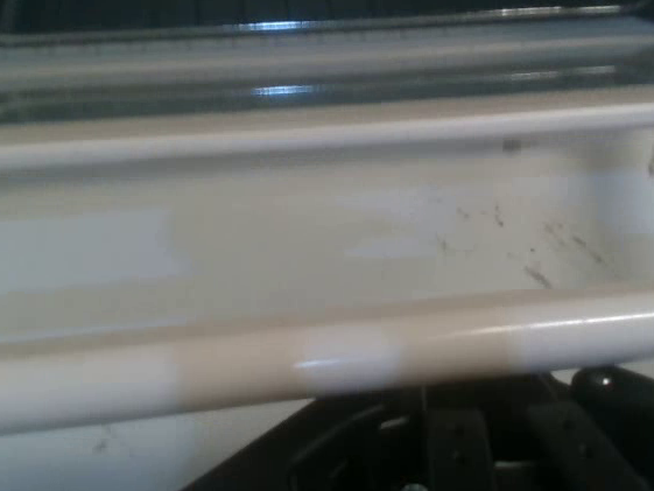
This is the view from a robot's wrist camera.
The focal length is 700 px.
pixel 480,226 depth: 14.7 in.
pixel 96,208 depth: 14.3 in.
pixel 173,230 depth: 14.2 in.
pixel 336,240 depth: 14.3 in.
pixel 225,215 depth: 14.5 in.
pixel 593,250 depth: 14.6 in.
